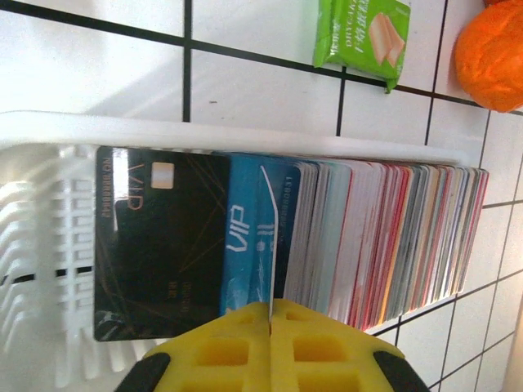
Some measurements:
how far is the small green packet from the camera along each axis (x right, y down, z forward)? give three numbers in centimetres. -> [5.6, -9.3, 17.9]
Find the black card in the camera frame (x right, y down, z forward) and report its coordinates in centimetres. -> [-4.0, 0.0, 13.0]
